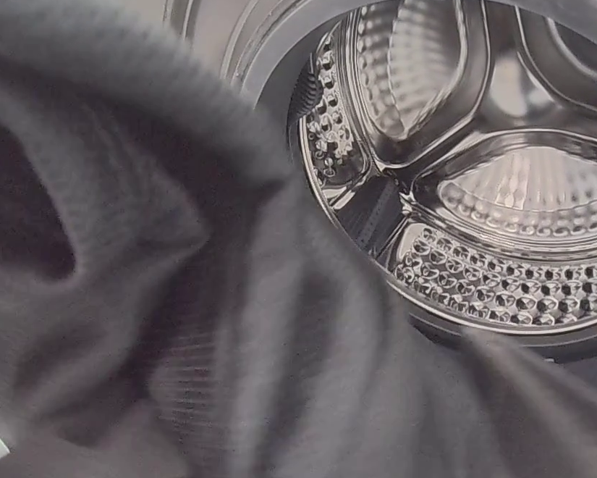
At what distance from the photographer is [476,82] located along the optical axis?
383 mm

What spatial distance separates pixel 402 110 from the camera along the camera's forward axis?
1.619 ft

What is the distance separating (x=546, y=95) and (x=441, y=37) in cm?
14.7

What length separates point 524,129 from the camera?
0.39 metres

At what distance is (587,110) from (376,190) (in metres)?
0.30

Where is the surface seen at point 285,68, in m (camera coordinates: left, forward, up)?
(0.009, 0.207, 0.100)

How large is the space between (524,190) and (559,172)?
2.10 inches

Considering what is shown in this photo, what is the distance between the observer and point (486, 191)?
0.48 meters

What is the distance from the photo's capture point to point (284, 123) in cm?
28.2

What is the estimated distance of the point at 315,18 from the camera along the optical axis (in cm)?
15.7

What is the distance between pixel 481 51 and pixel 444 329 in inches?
11.95

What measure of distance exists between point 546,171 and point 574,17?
380 millimetres

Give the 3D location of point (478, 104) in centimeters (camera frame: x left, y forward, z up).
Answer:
(-21.8, 39.9, 15.4)

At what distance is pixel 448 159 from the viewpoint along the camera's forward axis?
1.612 ft

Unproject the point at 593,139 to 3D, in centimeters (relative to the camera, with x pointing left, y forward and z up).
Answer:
(-33.7, 34.2, 9.5)

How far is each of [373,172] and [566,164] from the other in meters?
0.28

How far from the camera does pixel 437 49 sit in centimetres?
40.2

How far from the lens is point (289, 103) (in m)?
0.27
